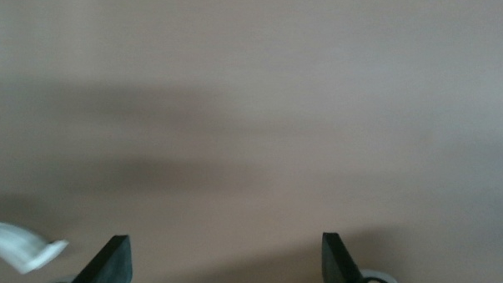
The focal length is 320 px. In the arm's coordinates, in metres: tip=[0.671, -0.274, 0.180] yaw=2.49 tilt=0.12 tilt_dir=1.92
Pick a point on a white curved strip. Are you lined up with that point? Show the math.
White curved strip: pixel (24, 250)
Spot straight below the gripper: (222, 150)
Error right in the image ≈ -0.205 m
Error up in the image ≈ -0.092 m
Image right, in the arm's axes = (cos(yaw), sin(yaw)) = (cos(2.49), sin(2.49)) = (-0.795, 0.606)
Image up, in the arm's axes = (-sin(yaw), cos(yaw)) = (-0.606, -0.795)
Move = error right × image right + error up × image up = -0.205 × (-0.795, 0.606) + (-0.092) × (-0.606, -0.795) = (0.219, -0.051) m
Goal = tip + move = (0.671, -0.274) + (0.219, -0.051) = (0.890, -0.325) m
Distance to move = √(0.219² + (-0.051)²) = 0.225 m
Lined up (within 0.02 m)? 0.225 ≥ 0.02, so no
